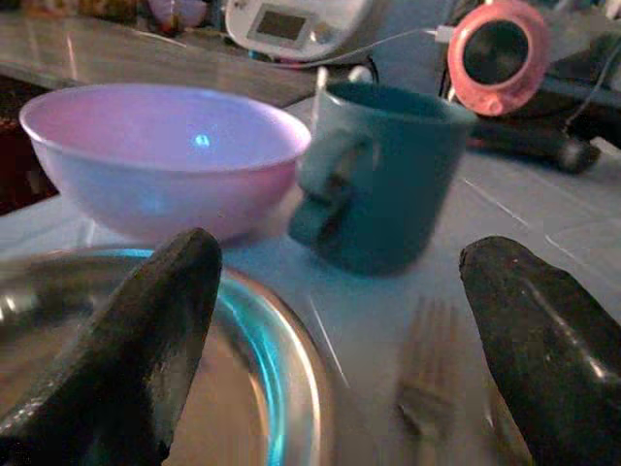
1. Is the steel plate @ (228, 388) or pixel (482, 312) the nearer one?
Pixel (482, 312)
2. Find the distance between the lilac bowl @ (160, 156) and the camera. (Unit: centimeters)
24.1 cm
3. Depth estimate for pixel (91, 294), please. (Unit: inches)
6.1 in
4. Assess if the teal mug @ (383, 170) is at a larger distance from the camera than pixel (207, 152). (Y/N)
N
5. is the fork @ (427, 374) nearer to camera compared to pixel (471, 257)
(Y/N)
N
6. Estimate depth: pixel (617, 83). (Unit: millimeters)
516 mm
